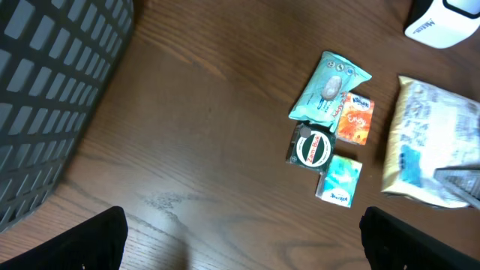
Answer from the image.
[request] Measure how far the grey basket at column 65, row 36 sits above or below the gripper's centerline in the wrist view. Roughly is fine.
[reply] Go 6cm up.
[request] Along the approach axis only, how far from the fingertips to the grey basket at column 65, row 36? Roughly is fine.
[reply] Still 15cm.
[request] How far in front of the end effector tip, along its axis, is the small orange packet at column 357, row 112? Roughly is fine.
[reply] That'd be 29cm.
[request] Looking down from my wrist, is the grey basket at column 65, row 36 off to my left?
[reply] Yes
[request] For the small orange packet at column 357, row 112, what's the left/right correction for the gripper? Roughly is fine.
[reply] Should be 18cm right.
